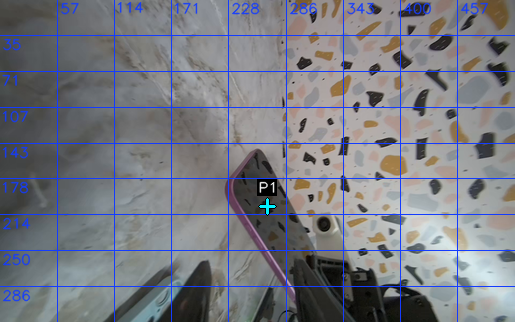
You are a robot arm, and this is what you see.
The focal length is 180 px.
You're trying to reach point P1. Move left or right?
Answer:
right
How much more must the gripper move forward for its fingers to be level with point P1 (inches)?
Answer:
2.5
